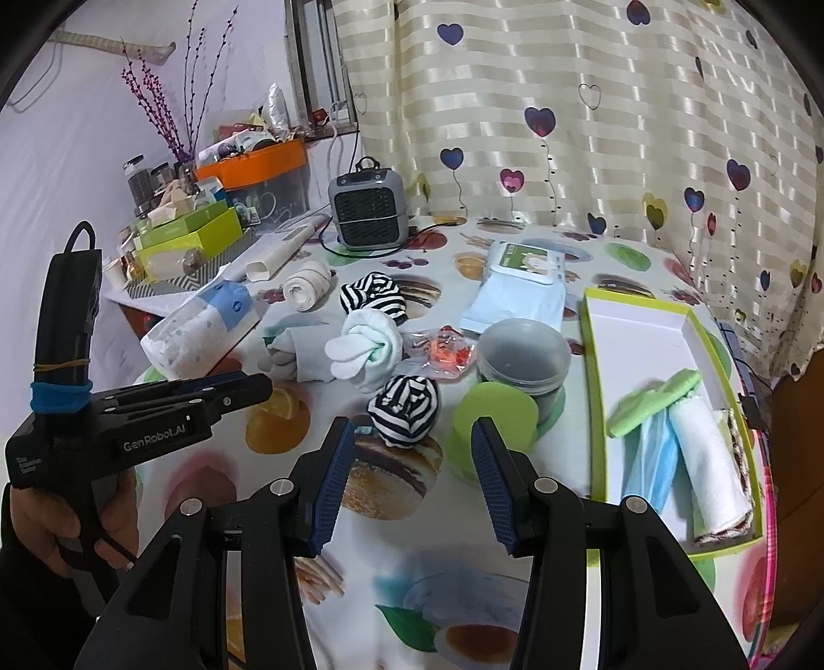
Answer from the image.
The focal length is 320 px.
> If I flick the blue cloth at (656, 456) sideways toward whichever left-or-right border of the image is farthest, does it go left or right? Answer in JSON.
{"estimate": "left"}
> Suppose the image is cut in two down the middle and only the right piece is saved. Is the part of the blue cloth at (656, 456) in the saved piece? Answer in JSON.
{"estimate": "yes"}
